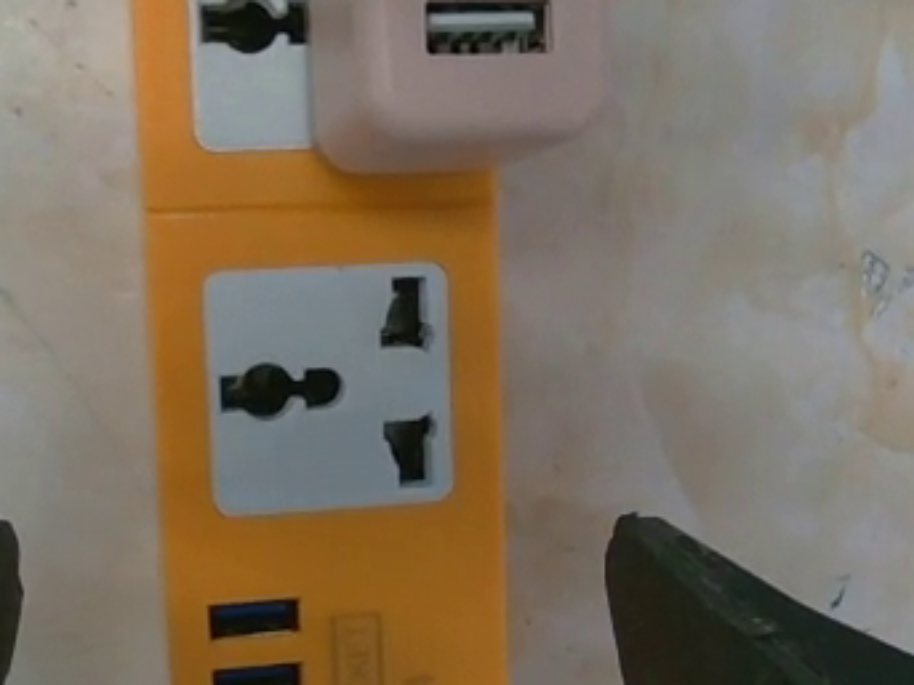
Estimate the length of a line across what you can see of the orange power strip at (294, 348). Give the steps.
Physical size: about 4.8 cm
Opposite edges: (154, 356), (500, 337)
Apparent size = sqrt((500 - 154)^2 + (356 - 337)^2) = 347 px
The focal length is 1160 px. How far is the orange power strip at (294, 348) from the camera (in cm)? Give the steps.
Distance from the camera = focal length * physical size / apparent size = 1160 * 4.8 / 347 = 16.0 cm
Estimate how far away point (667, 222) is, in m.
0.20
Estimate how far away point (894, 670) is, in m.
0.09
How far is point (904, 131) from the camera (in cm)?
20.1
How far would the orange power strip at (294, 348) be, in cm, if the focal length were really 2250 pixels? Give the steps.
Distance from the camera = focal length * physical size / apparent size = 2250 * 4.8 / 347 = 31.1 cm
